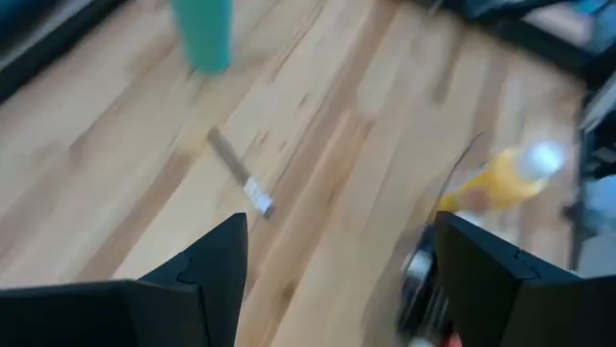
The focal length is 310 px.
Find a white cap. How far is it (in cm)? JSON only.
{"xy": [542, 158], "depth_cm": 26.2}
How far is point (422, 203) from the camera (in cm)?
41.7
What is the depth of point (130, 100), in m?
0.397
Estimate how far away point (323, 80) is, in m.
0.467
